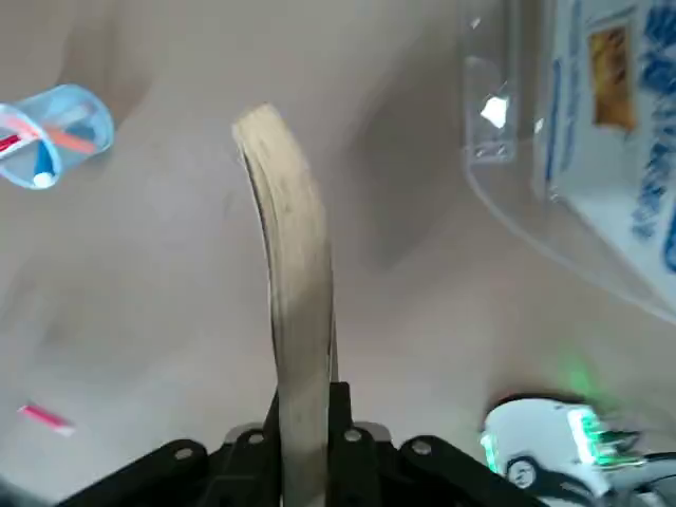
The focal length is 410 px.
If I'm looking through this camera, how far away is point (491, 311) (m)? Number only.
0.545
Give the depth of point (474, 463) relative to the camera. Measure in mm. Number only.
96
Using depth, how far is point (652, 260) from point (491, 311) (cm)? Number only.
34.4
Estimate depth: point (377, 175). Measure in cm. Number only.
46.1
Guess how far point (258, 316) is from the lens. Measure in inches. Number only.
25.5
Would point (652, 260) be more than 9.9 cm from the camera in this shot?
Yes.
